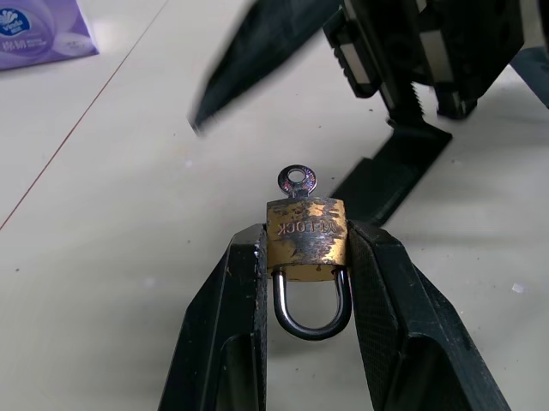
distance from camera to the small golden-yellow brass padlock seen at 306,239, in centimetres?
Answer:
9.0 cm
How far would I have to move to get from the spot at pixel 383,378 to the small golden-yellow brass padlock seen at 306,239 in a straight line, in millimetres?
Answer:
37 mm
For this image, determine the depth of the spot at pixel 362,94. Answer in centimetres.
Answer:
12.8 cm
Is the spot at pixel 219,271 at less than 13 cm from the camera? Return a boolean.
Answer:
True
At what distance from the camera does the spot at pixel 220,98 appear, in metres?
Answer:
0.088 m
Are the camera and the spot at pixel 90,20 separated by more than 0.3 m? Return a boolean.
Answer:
True
